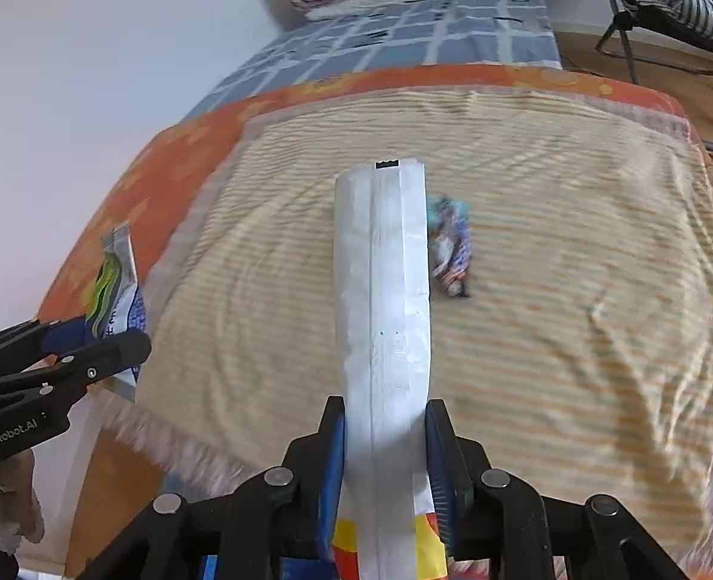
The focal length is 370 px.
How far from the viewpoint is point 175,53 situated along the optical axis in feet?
2.82

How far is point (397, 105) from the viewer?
1.457 feet

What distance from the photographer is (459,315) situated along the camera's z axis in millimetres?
265

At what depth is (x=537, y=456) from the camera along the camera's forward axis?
196 millimetres

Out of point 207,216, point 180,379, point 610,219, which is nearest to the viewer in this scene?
point 610,219

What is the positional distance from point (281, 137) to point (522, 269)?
15.01 inches

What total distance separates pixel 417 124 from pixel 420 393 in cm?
38.3

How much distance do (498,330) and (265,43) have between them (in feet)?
4.67

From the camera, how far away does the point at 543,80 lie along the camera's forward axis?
1.432 ft

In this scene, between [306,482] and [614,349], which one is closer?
[306,482]

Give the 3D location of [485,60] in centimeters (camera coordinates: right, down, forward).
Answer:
(22.4, -42.0, 54.3)

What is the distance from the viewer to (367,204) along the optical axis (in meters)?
0.14

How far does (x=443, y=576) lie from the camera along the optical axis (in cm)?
9.1

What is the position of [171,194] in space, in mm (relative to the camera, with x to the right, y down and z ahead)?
(-326, -171, 575)

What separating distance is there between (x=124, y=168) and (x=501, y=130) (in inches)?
36.54

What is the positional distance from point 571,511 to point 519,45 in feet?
2.52

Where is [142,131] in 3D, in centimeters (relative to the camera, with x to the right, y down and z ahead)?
(-60.6, -45.2, 84.4)

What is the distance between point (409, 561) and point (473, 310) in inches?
7.85

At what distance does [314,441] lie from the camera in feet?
0.30

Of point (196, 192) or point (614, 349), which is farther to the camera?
point (196, 192)

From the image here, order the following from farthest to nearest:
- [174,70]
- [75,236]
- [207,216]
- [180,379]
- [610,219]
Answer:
[174,70], [75,236], [207,216], [180,379], [610,219]

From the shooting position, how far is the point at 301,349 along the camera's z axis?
0.29 meters

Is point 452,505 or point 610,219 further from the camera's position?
point 610,219
